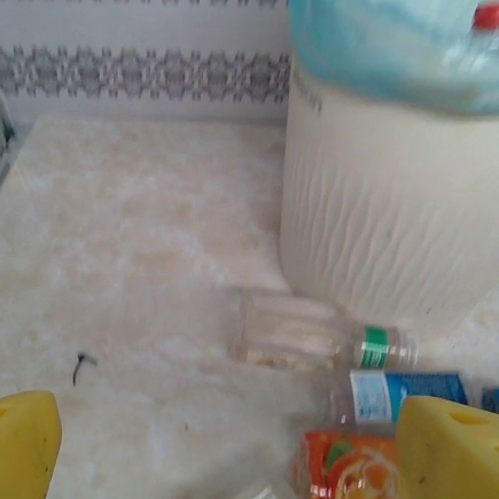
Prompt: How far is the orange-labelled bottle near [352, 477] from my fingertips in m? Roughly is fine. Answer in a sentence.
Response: The orange-labelled bottle near [352, 477] sits 0.26 metres from the gripper's fingertips.

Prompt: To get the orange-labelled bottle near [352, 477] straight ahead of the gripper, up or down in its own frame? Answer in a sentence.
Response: In the gripper frame, the vertical direction toward the orange-labelled bottle near [352, 477] is down.

